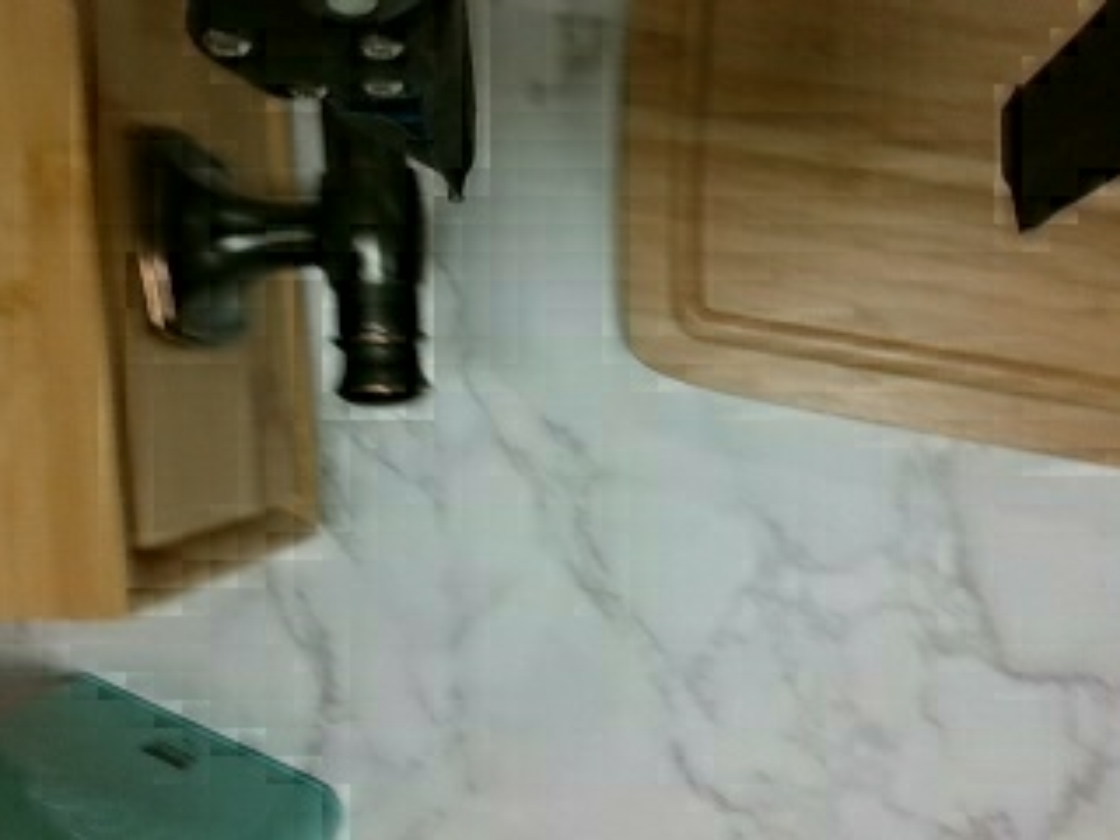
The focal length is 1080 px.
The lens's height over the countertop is 34.7 cm.
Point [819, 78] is 1.7 cm above the countertop.
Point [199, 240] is 10.1 cm above the countertop.
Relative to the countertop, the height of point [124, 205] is 11.5 cm.
